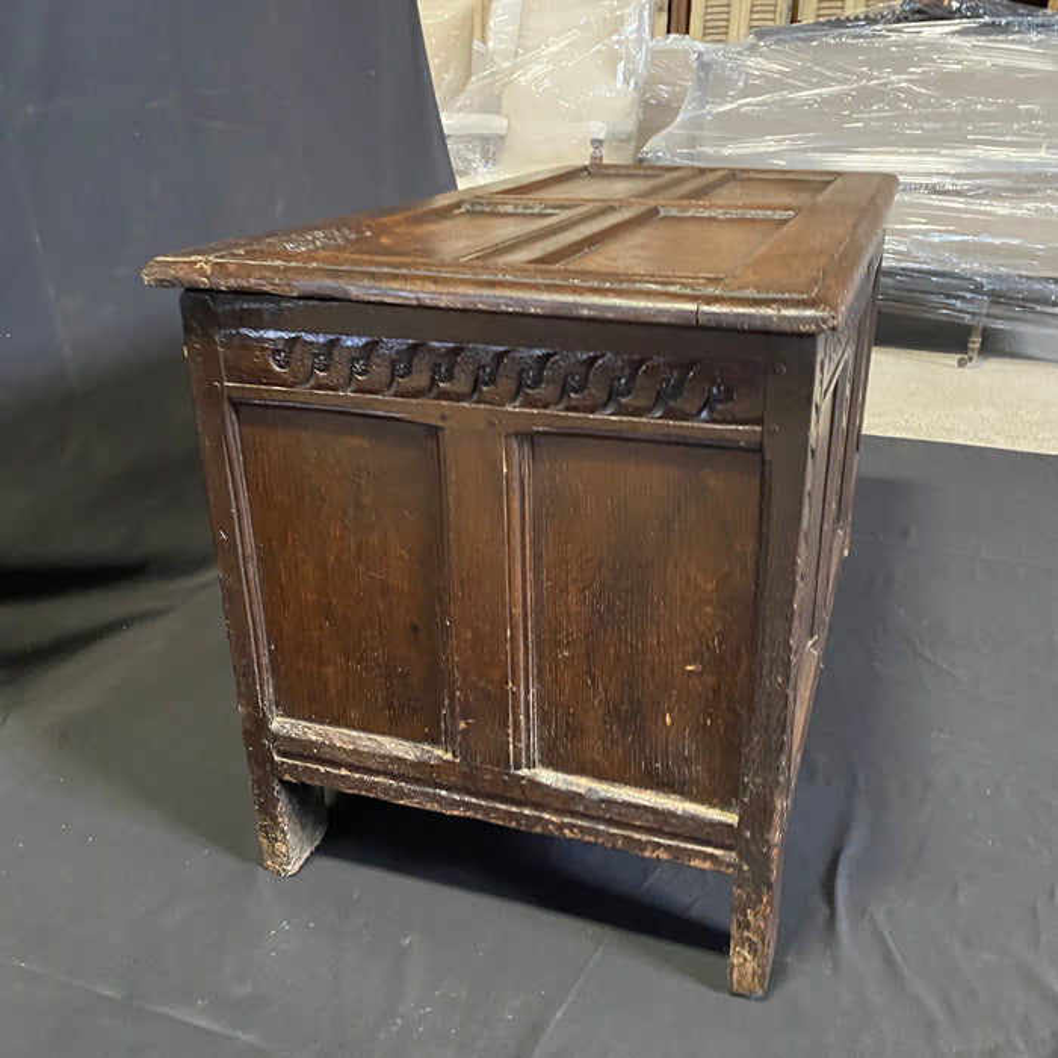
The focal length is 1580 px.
Prompt: Depth of the chest lid from the viewer in feet? Answer in a sentence.
Response: The camera is 5.1 ft from the chest lid.

Prompt: The wooden coffer chest at pixel (538,504) — depth in feet? Tell me briefly.
Response: Looks like 4.8 ft.

